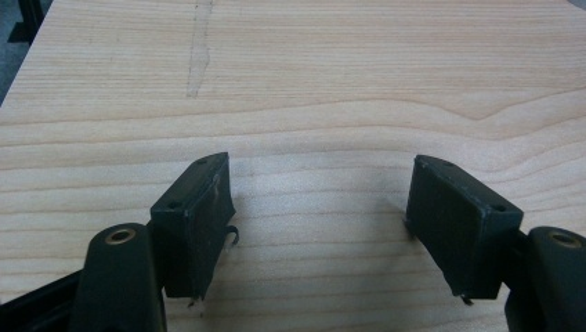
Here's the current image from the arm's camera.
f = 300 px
So how far is point (205,28) from point (155,96)? Answer in cm. 4.6 cm
point (538,223) further than 20 cm from cam nope
Estimate, in the real 3D scene, the distance from point (228,112) to point (111,159). Answer in cm. Roughly 4.8 cm in a straight line.
What's the camera depth reading for point (111,159)? Answer in cm. Close to 11.3 cm.
How far from point (256,24) is point (538,223)? Answer in cm. Around 14.5 cm.
Estimate how far from the lens point (228,112) is. Answer in cm. Somewhere near 12.3 cm.
How far from the camera would you say point (15,183) is? Answer in cm. Approximately 10.8 cm.
I want the depth gap: how far behind point (155,96) is point (205,28)? Answer in cm. Something like 2.0 cm.
